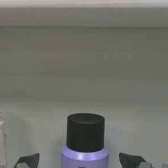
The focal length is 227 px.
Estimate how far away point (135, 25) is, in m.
0.213
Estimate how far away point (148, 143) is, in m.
0.251
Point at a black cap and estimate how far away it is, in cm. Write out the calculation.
Position in the image: (85, 133)
Endpoints: (66, 132), (103, 132)
Span in pixels = 103 - 66 = 37 px
Real span: about 3.2 cm
Depth = focal length * real span / span in pixels = 227 * 3.2 / 37 = 19.6 cm
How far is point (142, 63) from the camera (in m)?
0.232
